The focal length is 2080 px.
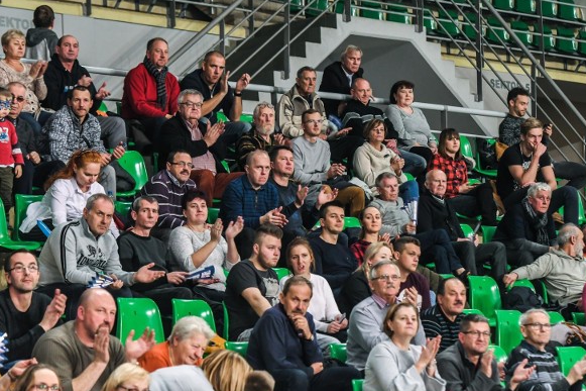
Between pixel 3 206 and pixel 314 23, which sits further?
pixel 314 23

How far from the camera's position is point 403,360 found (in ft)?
35.6

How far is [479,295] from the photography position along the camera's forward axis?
14.2 m

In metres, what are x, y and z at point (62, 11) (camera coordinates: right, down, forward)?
(-2.12, -1.69, 19.06)

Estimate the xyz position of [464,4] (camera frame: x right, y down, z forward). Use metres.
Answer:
(1.87, -2.08, 22.67)

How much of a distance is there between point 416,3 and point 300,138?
526 centimetres

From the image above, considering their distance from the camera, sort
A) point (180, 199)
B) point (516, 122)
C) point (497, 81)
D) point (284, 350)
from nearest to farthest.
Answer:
point (284, 350), point (180, 199), point (516, 122), point (497, 81)

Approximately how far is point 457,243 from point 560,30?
1043cm

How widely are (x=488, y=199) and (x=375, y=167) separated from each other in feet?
4.07

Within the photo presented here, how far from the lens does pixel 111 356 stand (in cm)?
977

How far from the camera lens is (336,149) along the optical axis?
16422 millimetres

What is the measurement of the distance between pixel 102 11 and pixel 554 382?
28.5 feet

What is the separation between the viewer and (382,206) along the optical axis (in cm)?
1485

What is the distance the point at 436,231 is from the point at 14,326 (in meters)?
4.91

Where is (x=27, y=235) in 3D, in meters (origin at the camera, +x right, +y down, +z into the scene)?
(-1.62, 0.25, 12.68)

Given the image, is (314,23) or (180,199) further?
(314,23)

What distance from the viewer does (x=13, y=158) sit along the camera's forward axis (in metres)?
13.2

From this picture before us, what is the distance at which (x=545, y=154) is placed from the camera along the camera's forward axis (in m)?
17.0

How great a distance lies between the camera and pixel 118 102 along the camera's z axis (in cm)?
1693

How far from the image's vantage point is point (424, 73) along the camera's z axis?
20.6 meters

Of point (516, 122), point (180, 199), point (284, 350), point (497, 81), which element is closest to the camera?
point (284, 350)

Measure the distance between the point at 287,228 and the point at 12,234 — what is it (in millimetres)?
1920

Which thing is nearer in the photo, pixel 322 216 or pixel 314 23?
pixel 322 216
